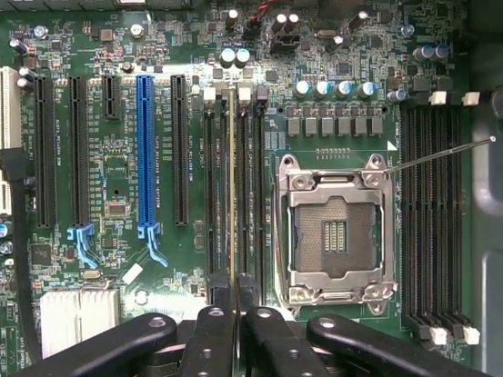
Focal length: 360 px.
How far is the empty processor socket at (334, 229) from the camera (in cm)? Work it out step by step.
Real span ≈ 8.4 cm
Edges: (334, 170), (334, 303)
Apparent span = 303 - 170 = 133 px
Depth = focal length · real span / apparent span = 360 · 8.4 / 133 = 22.7 cm
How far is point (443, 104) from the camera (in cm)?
21.5
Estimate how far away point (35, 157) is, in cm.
21.4
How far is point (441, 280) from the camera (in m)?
0.227
